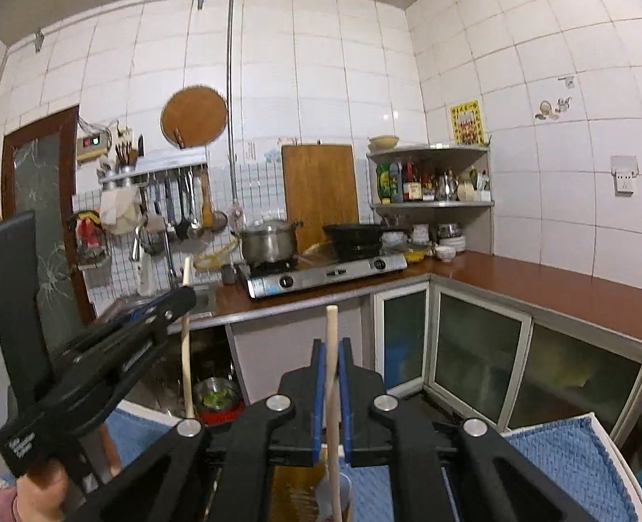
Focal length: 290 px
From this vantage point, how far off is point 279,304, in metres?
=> About 1.05 m
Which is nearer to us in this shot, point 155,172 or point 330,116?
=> Point 155,172
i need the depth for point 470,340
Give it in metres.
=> About 1.11 m
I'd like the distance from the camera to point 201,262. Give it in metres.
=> About 1.39 m
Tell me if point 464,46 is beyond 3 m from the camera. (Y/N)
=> N
